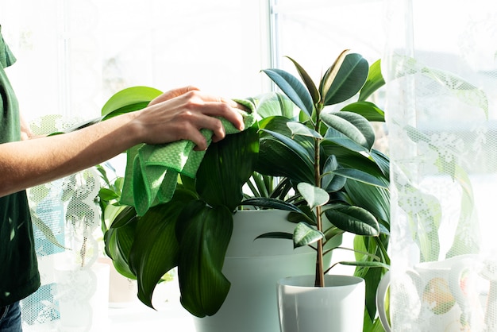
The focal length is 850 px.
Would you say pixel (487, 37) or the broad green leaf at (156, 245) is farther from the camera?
broad green leaf at (156, 245)
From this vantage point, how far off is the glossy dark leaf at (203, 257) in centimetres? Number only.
127.5
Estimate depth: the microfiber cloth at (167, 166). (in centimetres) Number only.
122.0
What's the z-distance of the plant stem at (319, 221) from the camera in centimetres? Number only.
127.4
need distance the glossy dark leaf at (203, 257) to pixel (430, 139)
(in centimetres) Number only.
38.1
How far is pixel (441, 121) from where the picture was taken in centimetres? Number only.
113.8
